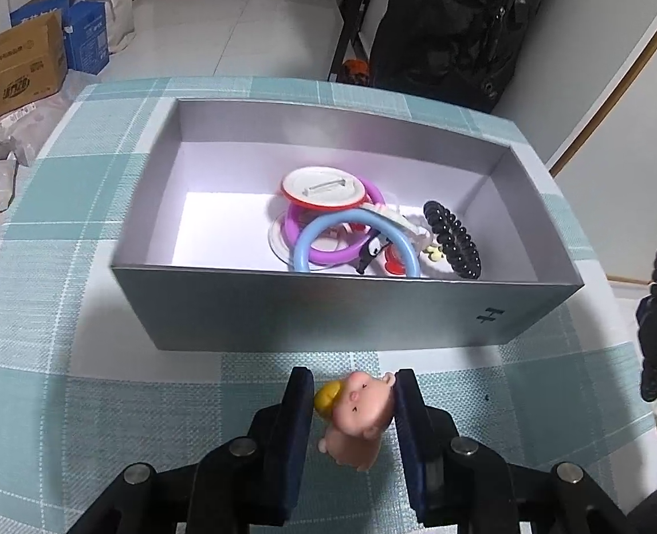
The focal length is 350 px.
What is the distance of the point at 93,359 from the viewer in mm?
127

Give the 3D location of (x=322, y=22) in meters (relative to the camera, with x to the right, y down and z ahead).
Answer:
(-0.053, -1.251, 1.488)

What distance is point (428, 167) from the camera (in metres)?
0.19

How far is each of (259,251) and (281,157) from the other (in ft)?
0.17

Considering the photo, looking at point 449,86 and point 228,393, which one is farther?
point 449,86

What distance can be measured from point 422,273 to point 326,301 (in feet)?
0.30

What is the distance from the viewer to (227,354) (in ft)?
0.47

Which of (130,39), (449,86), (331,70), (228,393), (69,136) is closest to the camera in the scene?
(228,393)

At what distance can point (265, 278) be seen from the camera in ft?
0.33

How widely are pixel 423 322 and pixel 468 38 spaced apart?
16.74 inches

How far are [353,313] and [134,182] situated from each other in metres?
0.16

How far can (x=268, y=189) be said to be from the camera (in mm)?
194

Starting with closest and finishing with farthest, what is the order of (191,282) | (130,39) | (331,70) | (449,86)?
(191,282) → (449,86) → (331,70) → (130,39)

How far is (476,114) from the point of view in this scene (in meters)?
0.32

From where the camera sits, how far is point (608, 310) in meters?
0.21

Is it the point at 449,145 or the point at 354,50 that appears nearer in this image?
the point at 449,145

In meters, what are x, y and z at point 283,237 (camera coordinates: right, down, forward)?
(-0.023, -0.015, 0.181)

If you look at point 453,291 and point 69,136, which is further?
point 69,136

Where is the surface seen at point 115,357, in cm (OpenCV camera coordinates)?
(-9.4, 3.8, 13.1)

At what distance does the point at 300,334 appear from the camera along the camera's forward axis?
0.13m

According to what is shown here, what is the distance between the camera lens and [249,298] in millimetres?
108

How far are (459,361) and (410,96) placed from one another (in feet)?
0.85

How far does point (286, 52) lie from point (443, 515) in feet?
4.82
